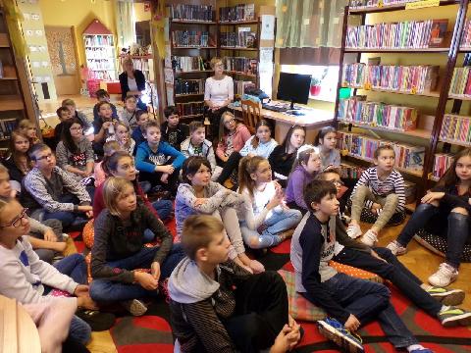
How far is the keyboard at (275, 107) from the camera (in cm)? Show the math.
Endpoints: (262, 106), (288, 107)
Real span: about 35.6 cm
Span in pixels = sqrt((288 - 262)^2 + (107 - 106)^2) = 26 px
Focal length: about 340 px
Distance = focal length * real span / span in pixels = 340 * 35.6 / 26 = 465.5 cm
